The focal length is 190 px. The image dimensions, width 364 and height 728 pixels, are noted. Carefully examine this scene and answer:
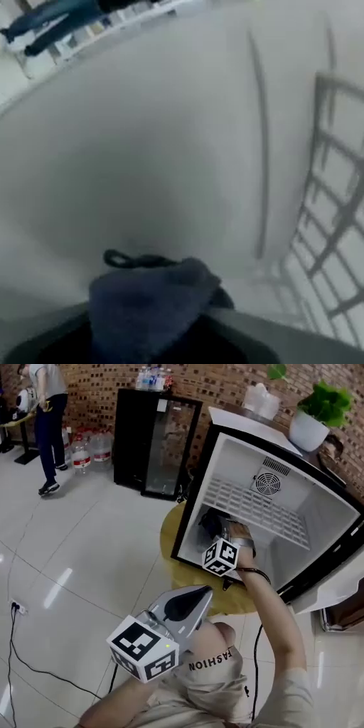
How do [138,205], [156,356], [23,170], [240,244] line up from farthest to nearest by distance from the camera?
[240,244], [138,205], [23,170], [156,356]

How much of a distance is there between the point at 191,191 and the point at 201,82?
0.183 ft

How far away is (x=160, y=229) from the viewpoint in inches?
4.60

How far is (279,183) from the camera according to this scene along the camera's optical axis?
12.6cm

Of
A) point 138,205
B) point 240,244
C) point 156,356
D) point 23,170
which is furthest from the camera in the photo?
point 240,244

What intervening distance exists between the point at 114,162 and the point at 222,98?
0.189ft

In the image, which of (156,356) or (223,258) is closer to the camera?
(156,356)

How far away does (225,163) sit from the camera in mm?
107

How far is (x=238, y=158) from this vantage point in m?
0.108

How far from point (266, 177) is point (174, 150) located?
2.47 inches

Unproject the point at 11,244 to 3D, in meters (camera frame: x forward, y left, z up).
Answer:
(0.081, 0.098, -0.034)

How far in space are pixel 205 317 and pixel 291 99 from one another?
11.0cm

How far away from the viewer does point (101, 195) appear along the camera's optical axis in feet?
0.305

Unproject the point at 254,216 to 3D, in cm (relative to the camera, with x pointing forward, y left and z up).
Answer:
(13.6, -5.2, -2.3)

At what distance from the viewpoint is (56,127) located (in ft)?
0.235

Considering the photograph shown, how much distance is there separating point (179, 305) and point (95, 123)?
8.4cm

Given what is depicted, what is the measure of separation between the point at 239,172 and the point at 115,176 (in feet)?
0.226

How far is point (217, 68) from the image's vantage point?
80 millimetres

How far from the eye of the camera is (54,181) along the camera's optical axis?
8.1cm

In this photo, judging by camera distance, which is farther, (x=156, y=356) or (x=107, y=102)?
(x=107, y=102)

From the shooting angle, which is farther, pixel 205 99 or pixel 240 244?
pixel 240 244

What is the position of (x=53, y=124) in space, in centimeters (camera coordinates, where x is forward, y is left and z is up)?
(7.1, 5.3, 2.6)

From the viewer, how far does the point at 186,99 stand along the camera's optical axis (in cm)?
8.4
